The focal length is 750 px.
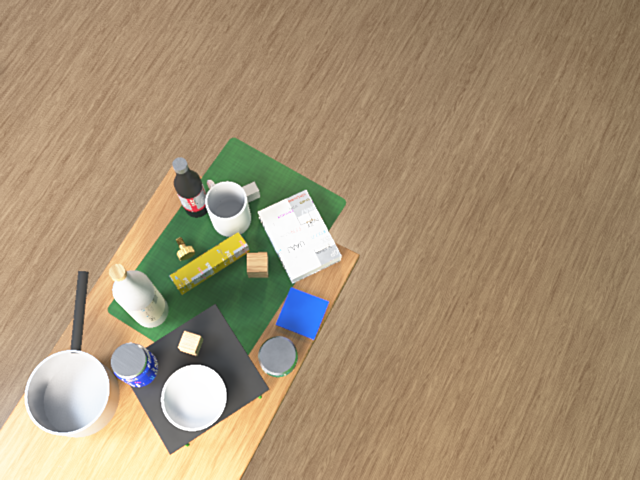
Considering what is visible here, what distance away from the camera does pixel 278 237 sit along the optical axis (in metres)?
1.692

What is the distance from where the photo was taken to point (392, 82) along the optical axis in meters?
2.943

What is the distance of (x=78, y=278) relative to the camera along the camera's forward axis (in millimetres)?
1570

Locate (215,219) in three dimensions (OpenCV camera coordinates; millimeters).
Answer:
(-230, -45, 1641)

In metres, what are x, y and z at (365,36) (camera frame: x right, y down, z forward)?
(0.184, -0.822, 3.014)

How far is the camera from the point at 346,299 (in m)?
2.650

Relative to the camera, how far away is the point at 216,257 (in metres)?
1.665

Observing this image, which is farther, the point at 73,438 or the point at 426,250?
the point at 426,250

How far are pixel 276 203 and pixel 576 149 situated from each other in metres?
1.581

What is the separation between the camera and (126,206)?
2769mm

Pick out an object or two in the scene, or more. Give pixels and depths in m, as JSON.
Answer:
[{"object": "can", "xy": [278, 356], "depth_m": 1.601}, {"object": "mug", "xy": [228, 206], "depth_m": 1.749}]

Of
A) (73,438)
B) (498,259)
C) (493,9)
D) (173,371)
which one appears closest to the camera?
(173,371)

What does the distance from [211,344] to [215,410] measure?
0.435 feet

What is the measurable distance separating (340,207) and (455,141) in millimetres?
1237

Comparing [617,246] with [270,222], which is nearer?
[270,222]

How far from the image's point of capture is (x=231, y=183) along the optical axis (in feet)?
5.421

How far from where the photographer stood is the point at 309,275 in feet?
5.567

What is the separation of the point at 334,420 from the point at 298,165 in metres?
0.952
